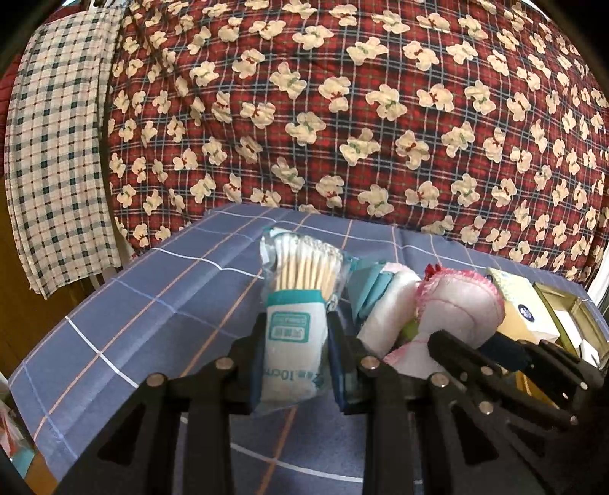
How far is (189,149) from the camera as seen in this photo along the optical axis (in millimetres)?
507

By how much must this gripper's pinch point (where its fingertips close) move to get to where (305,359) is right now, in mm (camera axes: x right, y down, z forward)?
(3, 5, -42)

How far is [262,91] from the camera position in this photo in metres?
0.370

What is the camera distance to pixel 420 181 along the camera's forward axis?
39.2 cm

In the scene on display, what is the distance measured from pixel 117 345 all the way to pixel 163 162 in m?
0.538

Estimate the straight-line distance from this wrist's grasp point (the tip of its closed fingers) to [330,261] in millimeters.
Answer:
39

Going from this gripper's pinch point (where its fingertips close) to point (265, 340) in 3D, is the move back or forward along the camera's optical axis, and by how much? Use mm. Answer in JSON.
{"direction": "back", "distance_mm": 35}

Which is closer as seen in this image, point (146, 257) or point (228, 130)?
point (146, 257)

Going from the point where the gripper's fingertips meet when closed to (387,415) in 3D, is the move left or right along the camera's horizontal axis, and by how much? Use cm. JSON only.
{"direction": "right", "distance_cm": 2.5}

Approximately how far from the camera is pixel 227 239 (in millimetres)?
361

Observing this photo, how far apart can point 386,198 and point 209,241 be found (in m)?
0.341

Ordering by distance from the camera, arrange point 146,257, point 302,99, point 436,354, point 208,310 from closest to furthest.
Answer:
1. point 436,354
2. point 208,310
3. point 146,257
4. point 302,99

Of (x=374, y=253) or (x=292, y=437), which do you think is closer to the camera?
(x=292, y=437)

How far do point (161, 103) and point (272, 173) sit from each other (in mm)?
403

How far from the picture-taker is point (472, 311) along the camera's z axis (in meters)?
0.104

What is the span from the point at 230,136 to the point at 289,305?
47.7 cm

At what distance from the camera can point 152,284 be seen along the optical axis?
24.3cm

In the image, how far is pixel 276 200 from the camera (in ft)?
1.705

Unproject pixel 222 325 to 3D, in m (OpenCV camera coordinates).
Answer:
(-0.071, 0.062, 0.207)

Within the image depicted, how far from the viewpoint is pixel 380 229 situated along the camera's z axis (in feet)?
1.469

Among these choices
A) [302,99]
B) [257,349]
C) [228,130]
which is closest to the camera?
[257,349]

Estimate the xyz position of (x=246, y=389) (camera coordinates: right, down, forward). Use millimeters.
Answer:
(-17, 43, 68)

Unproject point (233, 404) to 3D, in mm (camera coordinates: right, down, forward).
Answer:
(-21, 47, 63)

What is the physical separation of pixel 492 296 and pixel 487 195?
419 mm

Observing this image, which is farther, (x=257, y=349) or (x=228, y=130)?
(x=228, y=130)

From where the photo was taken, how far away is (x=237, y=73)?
358 millimetres

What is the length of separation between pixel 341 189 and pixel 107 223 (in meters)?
0.721
